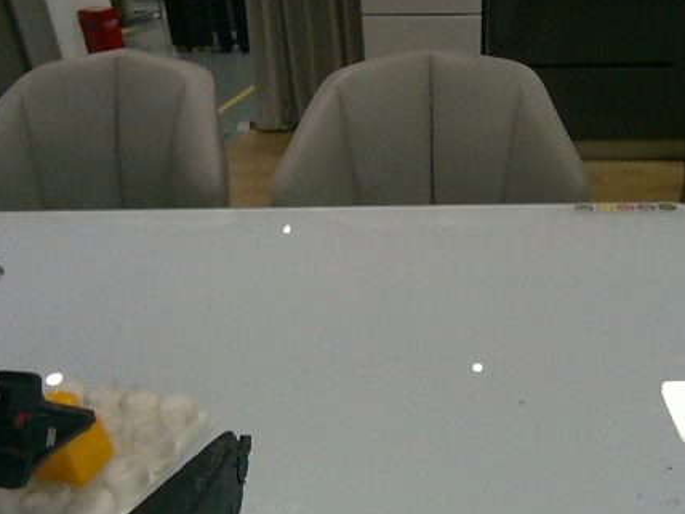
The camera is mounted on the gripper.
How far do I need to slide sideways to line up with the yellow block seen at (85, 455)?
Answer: 231 mm to the left
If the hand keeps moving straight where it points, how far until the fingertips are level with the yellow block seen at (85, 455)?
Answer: 225 mm
